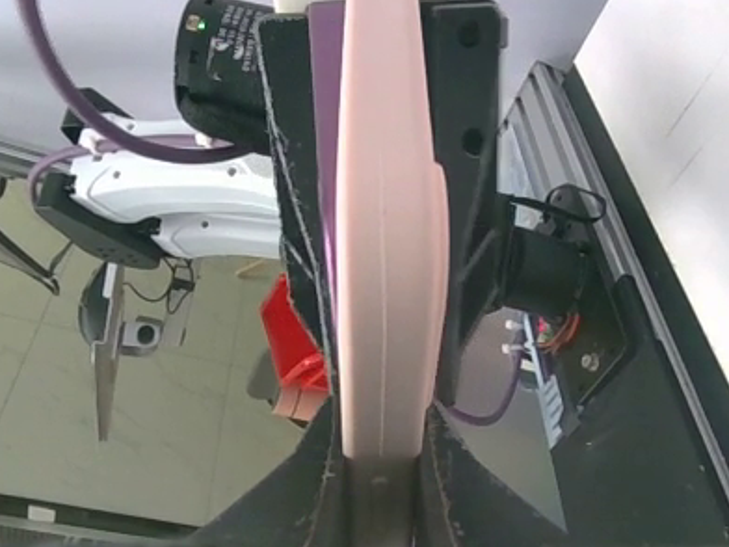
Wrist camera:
Input: From where this photo was taken, how far away is the spot at pixel (x=499, y=376) (cm)?
Output: 65.8
Input: From where the camera sits, does the spot at pixel (x=462, y=90) lie nearer than the spot at pixel (x=170, y=227)? Answer yes or no.
Output: yes
Input: Now determine: the spot at pixel (x=382, y=307) or the spot at pixel (x=23, y=324), which is farther from the camera?
Output: spot at pixel (x=23, y=324)
